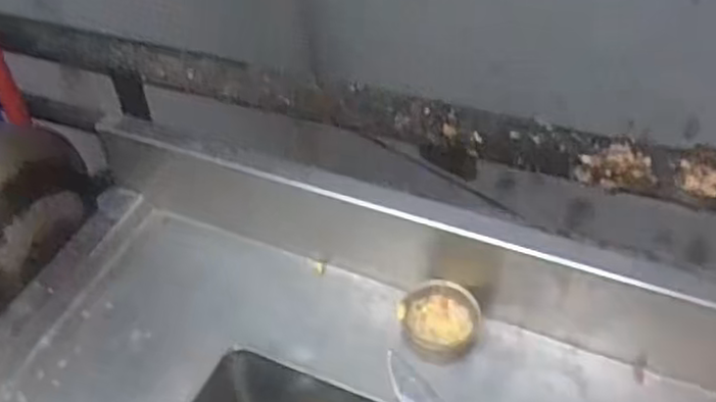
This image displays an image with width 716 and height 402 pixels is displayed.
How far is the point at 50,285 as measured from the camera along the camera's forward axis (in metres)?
0.759

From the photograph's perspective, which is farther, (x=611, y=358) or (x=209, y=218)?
(x=209, y=218)

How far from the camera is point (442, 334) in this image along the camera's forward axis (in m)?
0.716

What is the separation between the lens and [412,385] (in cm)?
53.3

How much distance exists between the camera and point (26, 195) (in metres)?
0.739

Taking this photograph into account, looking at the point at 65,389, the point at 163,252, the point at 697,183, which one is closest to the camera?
the point at 697,183

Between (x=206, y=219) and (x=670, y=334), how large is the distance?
497 mm

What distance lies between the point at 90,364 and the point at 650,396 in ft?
1.726

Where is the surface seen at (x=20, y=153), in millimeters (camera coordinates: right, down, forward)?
(-378, -53, 803)

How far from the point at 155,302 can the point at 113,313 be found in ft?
0.143

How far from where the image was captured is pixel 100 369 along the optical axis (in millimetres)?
714

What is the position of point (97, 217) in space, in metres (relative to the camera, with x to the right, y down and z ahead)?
(-0.300, 0.020, 0.833)

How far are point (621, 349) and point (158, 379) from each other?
0.443 m

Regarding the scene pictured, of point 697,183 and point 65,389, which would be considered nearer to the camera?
point 697,183

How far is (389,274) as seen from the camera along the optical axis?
2.546ft

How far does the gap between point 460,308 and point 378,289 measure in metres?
0.091

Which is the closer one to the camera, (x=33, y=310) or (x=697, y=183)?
(x=697, y=183)

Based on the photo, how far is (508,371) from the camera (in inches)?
27.94

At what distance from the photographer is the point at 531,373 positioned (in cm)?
71.0

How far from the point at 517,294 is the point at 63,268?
1.554 feet

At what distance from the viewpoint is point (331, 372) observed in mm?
709

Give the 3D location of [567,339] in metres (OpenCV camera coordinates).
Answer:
(0.203, 0.135, 0.744)

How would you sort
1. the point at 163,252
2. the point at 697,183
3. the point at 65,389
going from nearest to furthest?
the point at 697,183 → the point at 65,389 → the point at 163,252
